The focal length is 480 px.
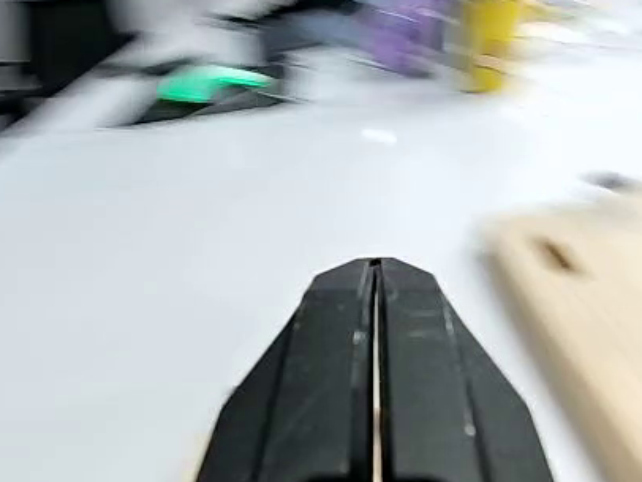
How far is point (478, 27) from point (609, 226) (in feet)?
1.11

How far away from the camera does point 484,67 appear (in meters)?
0.53

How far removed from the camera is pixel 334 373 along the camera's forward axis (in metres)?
0.06

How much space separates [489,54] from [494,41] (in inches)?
0.57

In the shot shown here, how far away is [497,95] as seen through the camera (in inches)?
21.39

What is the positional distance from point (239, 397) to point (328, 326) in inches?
0.62

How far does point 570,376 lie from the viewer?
0.20 meters

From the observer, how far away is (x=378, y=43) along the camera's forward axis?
641 millimetres

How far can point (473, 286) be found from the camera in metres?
0.28

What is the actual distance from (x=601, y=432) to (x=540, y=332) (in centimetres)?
5.9

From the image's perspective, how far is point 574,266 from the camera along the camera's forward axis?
24.4 cm

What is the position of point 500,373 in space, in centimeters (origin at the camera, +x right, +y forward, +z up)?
(2.4, 6.3, -1.8)

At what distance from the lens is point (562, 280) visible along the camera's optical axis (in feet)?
0.78

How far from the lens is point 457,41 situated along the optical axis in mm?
565

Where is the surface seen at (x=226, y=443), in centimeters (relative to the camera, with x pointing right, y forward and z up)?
(-1.1, 5.9, -2.4)

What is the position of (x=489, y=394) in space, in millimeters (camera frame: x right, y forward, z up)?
(22, 60, -20)
